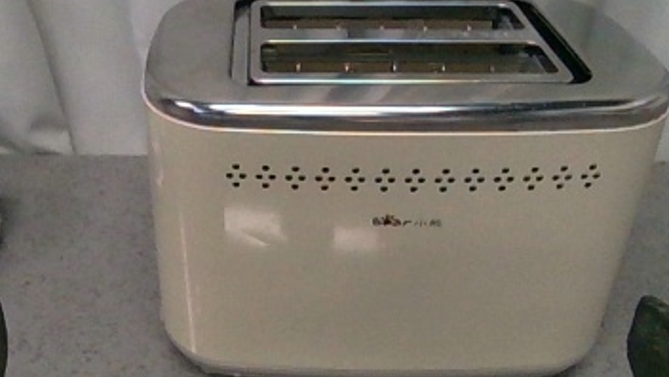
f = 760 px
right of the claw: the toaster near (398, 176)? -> Yes.
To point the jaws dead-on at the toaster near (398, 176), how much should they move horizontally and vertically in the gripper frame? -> Right 0.061 meters / down 0.111 meters.
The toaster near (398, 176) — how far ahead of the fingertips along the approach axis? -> 0.210 meters.
